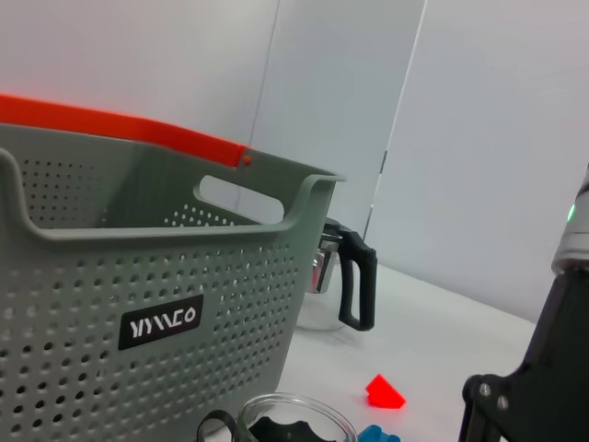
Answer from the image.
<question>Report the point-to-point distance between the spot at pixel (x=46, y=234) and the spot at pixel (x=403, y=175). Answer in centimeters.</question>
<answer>84.4 cm.</answer>
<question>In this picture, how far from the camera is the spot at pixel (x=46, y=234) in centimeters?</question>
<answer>24.3 cm.</answer>
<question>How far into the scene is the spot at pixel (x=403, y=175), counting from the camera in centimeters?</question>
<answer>102.2 cm.</answer>
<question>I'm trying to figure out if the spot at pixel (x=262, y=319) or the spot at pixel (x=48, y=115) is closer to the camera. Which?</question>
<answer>The spot at pixel (x=262, y=319).</answer>
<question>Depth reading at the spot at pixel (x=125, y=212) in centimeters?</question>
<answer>57.0 cm.</answer>
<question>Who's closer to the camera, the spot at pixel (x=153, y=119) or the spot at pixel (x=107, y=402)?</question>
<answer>The spot at pixel (x=107, y=402).</answer>
